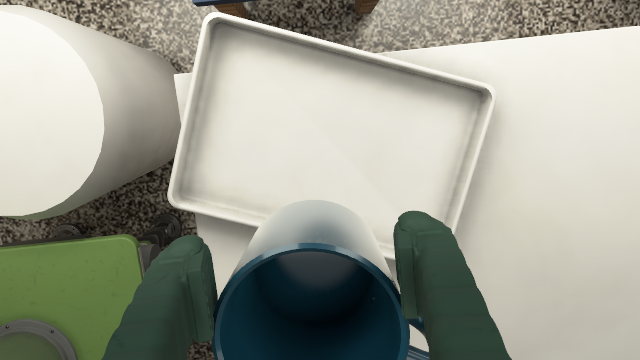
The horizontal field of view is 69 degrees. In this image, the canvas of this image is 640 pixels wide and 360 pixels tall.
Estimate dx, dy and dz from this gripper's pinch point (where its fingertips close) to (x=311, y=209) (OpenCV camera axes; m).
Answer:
(0.003, -0.025, 0.035)

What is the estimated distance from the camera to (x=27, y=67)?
811 millimetres

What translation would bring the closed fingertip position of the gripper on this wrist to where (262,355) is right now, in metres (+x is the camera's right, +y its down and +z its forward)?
(-0.023, 0.052, 0.021)

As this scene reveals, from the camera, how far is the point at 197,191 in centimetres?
70.5

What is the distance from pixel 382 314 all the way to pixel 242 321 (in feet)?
0.25

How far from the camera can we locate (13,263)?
37.58 inches

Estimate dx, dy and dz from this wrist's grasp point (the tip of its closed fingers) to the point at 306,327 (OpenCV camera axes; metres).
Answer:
(-0.001, 0.052, 0.068)

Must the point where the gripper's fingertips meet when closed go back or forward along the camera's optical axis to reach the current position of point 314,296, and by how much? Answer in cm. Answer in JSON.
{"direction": "forward", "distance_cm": 7.2}

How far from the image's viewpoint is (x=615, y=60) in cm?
69.3

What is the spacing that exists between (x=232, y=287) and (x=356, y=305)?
121mm

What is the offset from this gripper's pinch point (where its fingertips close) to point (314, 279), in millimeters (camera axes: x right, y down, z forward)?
(4, 22, 70)

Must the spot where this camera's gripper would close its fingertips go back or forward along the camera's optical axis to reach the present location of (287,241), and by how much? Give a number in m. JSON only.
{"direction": "back", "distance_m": 0.022}

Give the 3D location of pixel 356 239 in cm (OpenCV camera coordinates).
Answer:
(1.8, 2.9, 22.7)

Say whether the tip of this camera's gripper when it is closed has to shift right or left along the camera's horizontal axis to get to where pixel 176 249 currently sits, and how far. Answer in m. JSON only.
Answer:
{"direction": "left", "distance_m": 0.059}

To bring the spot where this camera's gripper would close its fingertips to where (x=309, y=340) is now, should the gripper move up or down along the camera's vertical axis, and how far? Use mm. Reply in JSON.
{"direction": "down", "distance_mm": 56}

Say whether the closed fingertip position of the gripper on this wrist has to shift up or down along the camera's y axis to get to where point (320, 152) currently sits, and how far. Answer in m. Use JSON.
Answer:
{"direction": "up", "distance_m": 0.083}

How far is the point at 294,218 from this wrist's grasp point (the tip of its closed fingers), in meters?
0.03

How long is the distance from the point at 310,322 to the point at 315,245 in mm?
122

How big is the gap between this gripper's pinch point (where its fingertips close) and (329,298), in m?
0.08

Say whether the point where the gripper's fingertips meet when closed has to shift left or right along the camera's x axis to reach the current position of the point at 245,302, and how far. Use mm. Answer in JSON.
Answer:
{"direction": "left", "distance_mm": 35}
